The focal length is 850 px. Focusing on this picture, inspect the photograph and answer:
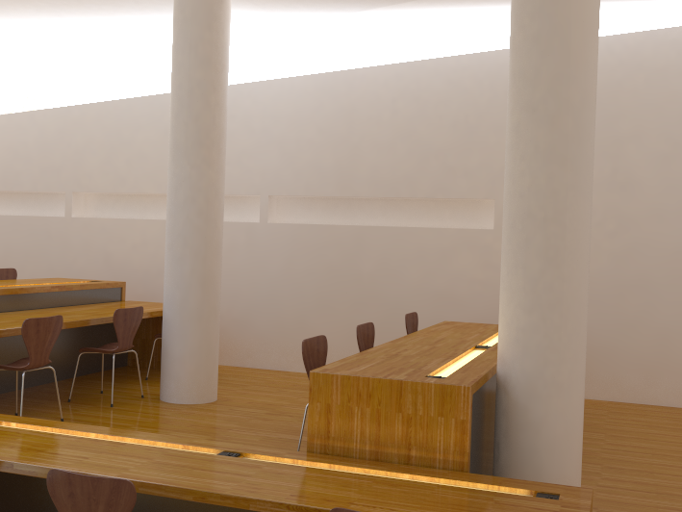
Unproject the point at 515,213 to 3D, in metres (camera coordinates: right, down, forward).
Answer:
(0.85, -0.21, 4.18)

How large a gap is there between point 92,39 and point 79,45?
17 cm

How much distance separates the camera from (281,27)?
8054 mm

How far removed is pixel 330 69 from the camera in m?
7.96

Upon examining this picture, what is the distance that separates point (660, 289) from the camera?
6956 mm

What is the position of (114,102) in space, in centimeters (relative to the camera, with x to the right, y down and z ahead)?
(-229, -155, 856)

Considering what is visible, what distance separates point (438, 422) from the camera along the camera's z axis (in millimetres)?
3817

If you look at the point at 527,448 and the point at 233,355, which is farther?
the point at 233,355

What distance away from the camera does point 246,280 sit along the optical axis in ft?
26.6

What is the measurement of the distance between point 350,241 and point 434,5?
7.12 feet

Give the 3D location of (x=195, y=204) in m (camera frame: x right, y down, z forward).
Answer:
(-1.06, -0.37, 6.18)

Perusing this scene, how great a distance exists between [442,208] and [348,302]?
47.3 inches

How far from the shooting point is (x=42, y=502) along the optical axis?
4419mm

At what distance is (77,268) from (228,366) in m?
1.96

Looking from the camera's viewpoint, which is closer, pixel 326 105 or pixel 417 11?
pixel 417 11

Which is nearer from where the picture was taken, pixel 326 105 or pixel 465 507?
pixel 465 507

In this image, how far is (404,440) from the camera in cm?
387

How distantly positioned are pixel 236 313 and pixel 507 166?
441cm

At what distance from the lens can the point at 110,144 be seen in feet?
28.1

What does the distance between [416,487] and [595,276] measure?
4116 millimetres

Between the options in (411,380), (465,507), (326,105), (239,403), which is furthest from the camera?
(326,105)

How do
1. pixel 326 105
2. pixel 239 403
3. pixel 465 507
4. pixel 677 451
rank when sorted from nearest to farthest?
pixel 465 507, pixel 677 451, pixel 239 403, pixel 326 105

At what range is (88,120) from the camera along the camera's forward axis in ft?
28.4
